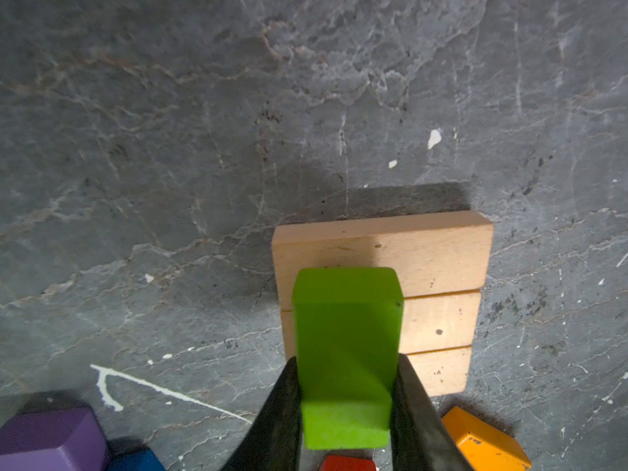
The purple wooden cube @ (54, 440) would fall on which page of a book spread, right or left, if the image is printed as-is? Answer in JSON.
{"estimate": "left"}
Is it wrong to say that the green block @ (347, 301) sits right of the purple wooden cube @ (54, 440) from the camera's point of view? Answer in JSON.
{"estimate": "no"}
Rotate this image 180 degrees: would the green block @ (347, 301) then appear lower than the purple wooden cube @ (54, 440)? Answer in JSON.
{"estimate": "yes"}
